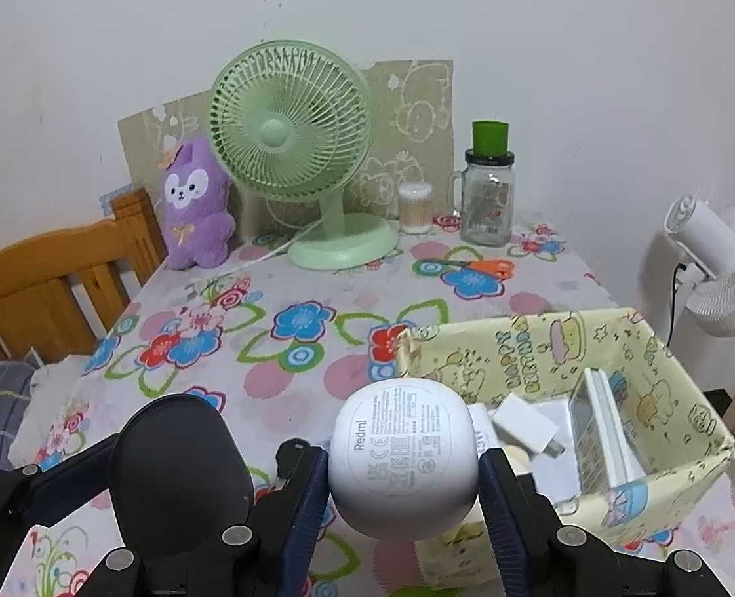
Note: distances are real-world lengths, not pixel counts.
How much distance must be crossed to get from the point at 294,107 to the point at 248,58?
0.295 ft

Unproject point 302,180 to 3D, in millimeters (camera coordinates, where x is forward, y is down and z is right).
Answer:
(478, -146, -80)

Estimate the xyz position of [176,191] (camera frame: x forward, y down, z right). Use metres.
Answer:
(0.602, -0.184, -0.317)

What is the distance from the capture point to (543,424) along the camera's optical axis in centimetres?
25.4

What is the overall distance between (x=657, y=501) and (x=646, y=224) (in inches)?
29.55

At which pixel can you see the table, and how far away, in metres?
(341, 327), 0.454 metres

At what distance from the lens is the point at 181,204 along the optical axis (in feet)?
1.963

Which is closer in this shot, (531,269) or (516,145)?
(531,269)

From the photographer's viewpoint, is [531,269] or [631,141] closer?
[531,269]

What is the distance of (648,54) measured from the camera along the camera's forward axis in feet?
1.669

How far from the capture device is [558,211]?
0.699 meters

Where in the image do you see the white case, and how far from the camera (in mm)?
(402, 461), 104 mm

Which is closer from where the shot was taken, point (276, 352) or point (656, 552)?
point (656, 552)

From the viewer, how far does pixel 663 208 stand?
0.671 m

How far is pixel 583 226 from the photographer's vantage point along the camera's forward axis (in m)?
0.711

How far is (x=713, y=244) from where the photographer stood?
0.514 m

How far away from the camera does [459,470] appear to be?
10.1 centimetres

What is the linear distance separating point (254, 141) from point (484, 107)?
0.388 metres

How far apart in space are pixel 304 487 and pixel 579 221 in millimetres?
775
